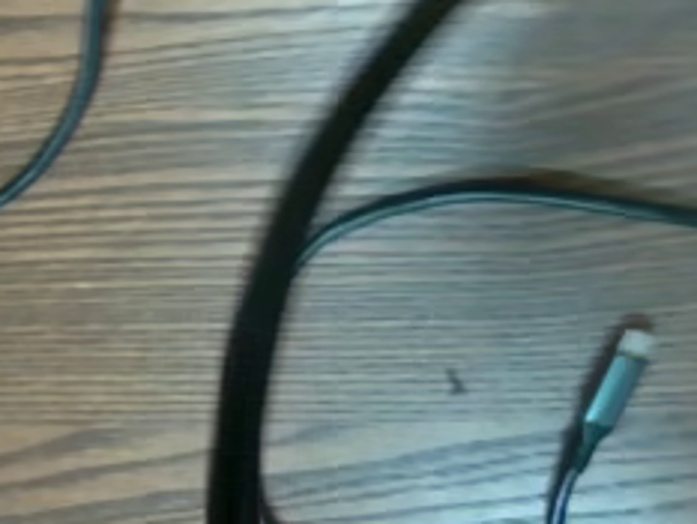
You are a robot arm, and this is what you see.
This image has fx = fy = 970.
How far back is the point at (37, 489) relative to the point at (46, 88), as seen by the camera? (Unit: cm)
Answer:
The point at (37, 489) is farther by 4.0 centimetres.
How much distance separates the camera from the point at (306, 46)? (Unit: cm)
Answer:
Close to 25.2 centimetres.
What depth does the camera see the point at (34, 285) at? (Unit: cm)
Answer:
Close to 28.8 centimetres.
